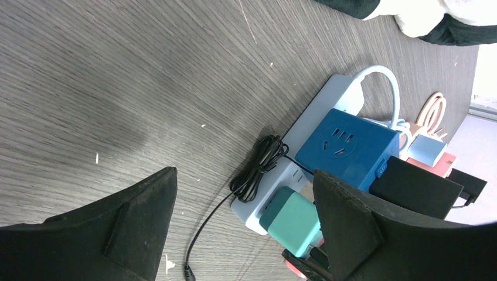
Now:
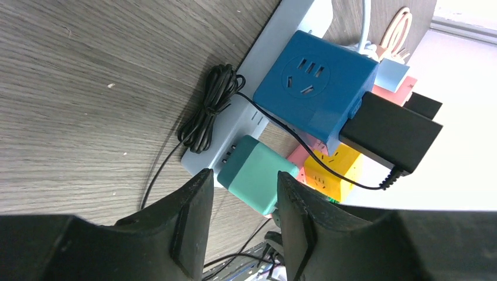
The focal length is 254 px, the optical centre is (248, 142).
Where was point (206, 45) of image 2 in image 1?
[260, 116]
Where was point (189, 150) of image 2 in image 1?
[237, 199]
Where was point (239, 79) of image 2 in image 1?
[284, 147]
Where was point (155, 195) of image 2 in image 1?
[202, 239]
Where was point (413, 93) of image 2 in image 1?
[453, 169]
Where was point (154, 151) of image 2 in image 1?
[208, 200]
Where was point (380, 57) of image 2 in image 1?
[415, 133]
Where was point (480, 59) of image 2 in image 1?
out of view
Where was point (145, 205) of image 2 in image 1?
[193, 247]
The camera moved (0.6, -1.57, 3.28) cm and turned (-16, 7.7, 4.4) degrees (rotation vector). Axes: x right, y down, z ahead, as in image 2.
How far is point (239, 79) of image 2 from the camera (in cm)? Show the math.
Match in image 1: (284, 147)
Lens distortion: small
With the camera's turn undone = (284, 147) rotated by (16, -7.7, -4.4) degrees = (248, 73)
Shift in x = 248 − 239 = 9 px, too small to triangulate
Estimated depth ≈ 18.9 cm
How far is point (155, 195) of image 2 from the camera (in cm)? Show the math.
Match in image 1: (202, 239)
Lens distortion: small
With the camera's turn undone = (202, 239) rotated by (16, -7.7, -4.4) degrees = (175, 170)
Shift in y = 170 − 195 = -25 px
Pixels from centre = 170 − 142 = 28 px
Depth = (focal length × move down − pixels from centre × move ahead) / shift = (254 × (-1.57) − 28 × 3.28) / (-25) = (-398.78 − 91.84) / (-25) = -490.62 / (-25) = 19.6 cm
